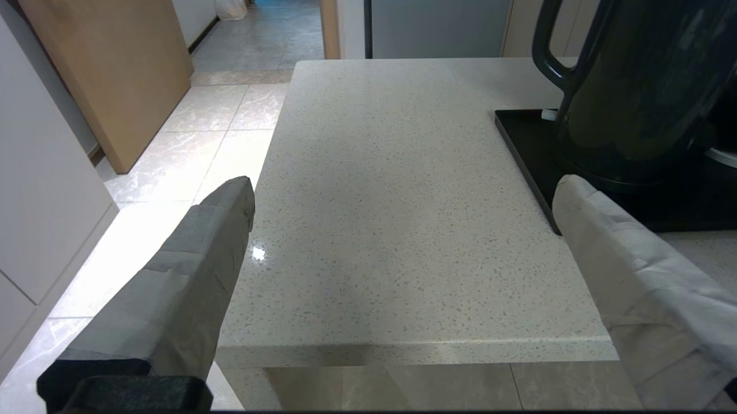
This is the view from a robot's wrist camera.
Report the depth value at the spot at pixel [171, 99].
=> approximately 2.40 m
How far is it from the spot at pixel [57, 174] over to the spot at pixel [124, 179]?
=> approximately 0.48 m
Work out how far the spot at pixel [3, 238] is from the camera's viewpoint.
=> approximately 1.20 m
please estimate depth for the spot at pixel [367, 90]
=> approximately 0.68 m
From this vantage point, how far off is the spot at pixel [195, 162]?
=> approximately 1.97 m
